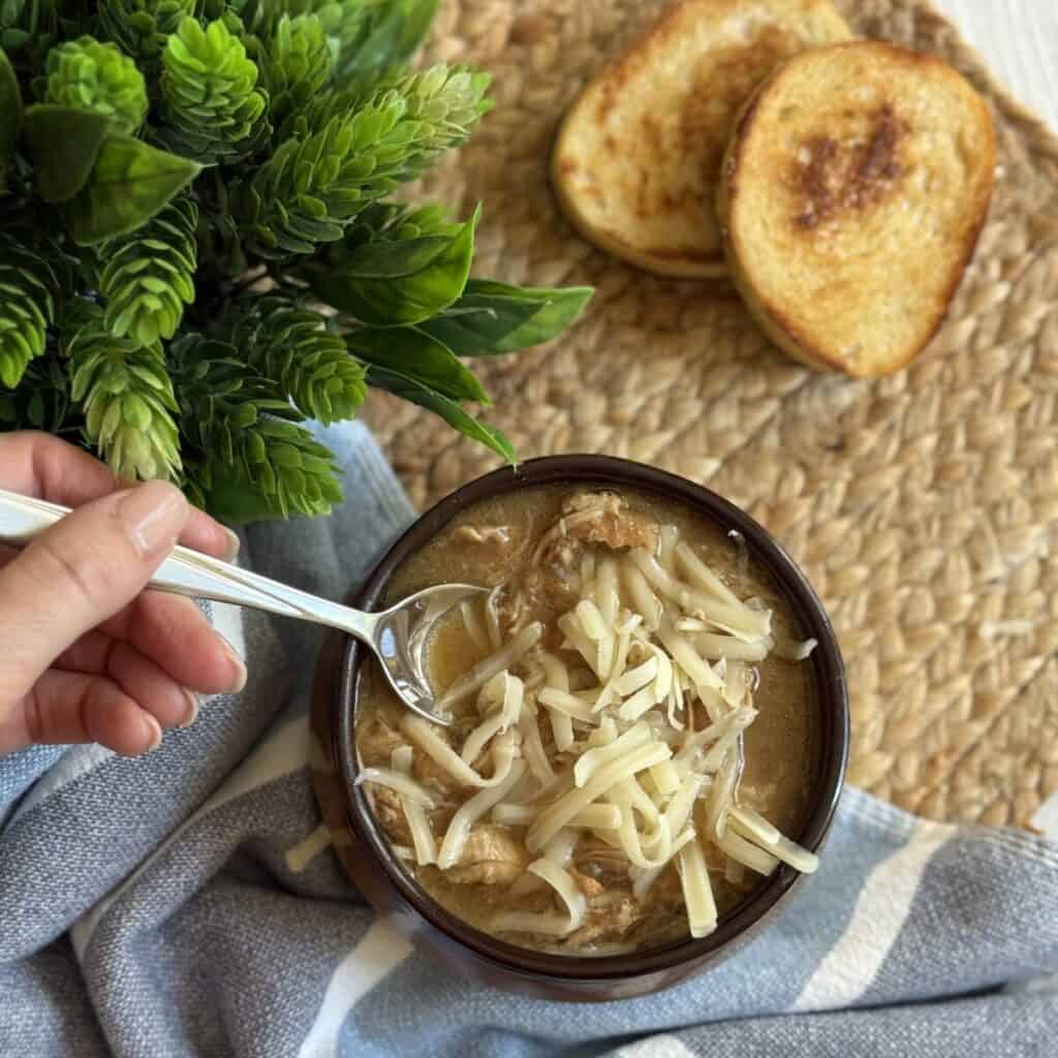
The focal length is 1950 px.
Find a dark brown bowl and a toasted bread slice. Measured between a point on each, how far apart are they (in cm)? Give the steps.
Dark brown bowl: at (473, 941), depth ≈ 46.7 cm
Toasted bread slice: at (857, 204), depth ≈ 57.7 cm
Difference in the image plane ≈ 22.5 cm
Depth difference = 57.7 - 46.7 = 11.0 cm
Distance = √(difference in the image plane² + depth difference²) = √(22.5² + 11.0²) = 25.0 cm
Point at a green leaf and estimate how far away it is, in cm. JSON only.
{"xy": [504, 317], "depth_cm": 47.5}
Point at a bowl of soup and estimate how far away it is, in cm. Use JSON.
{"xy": [587, 732], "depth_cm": 48.4}
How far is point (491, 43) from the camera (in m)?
0.600
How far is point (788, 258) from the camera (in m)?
0.571
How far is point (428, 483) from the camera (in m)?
0.584
